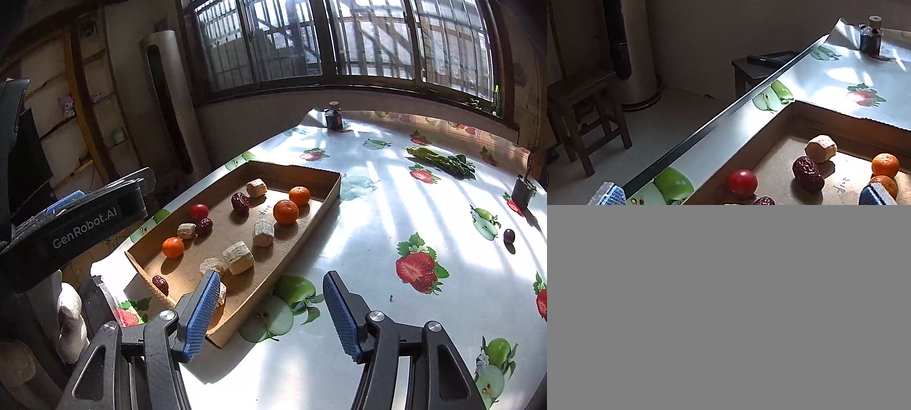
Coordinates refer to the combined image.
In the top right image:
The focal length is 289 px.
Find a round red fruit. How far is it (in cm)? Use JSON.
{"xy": [742, 183], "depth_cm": 28.3}
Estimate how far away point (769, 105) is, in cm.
44.0
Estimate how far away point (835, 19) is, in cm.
134.3
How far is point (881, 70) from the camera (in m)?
0.590
